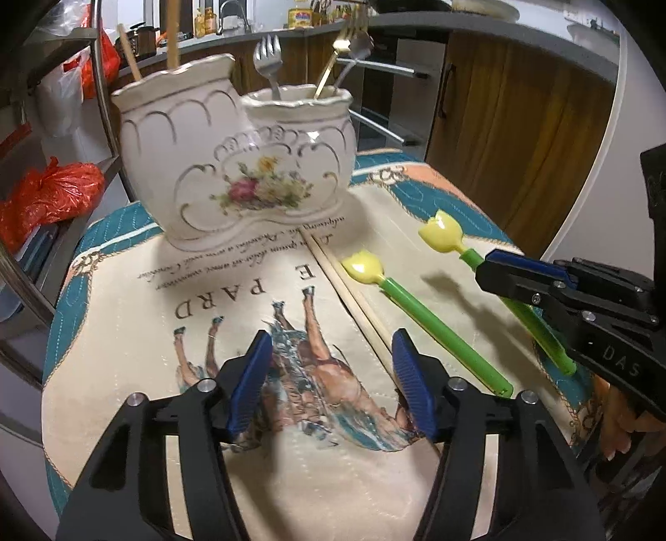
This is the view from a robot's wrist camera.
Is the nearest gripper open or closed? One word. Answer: Open
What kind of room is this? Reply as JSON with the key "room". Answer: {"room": "kitchen"}
Which is closer: pixel 503,100, the white ceramic double holder at pixel 233,166? Answer: It's the white ceramic double holder at pixel 233,166.
Is pixel 299,436 or the printed mat at pixel 207,300 the nearer one? Answer: That would be pixel 299,436.
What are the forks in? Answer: The white ceramic holder
